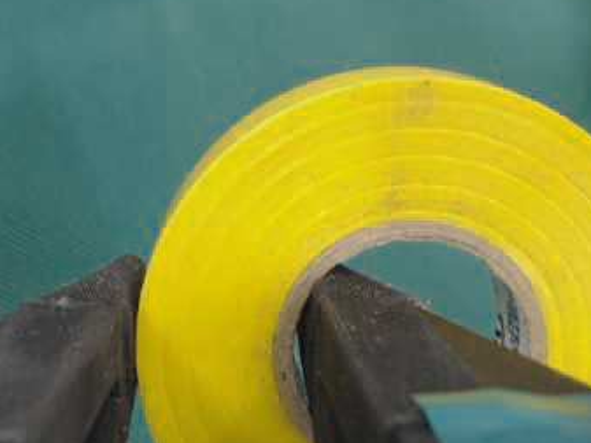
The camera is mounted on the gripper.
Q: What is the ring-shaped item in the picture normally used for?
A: Sticking, wrapping or insulating things
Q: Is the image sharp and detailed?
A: No, it looks rather soft and low in resolution.
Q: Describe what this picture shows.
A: A roll of yellow tape sits between two dark gripper fingers, one of them inside its hole, above a plain teal surface.
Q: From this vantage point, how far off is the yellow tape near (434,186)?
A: 0.13 m
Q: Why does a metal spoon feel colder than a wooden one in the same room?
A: Metal conducts heat away from your hand faster than wood does.
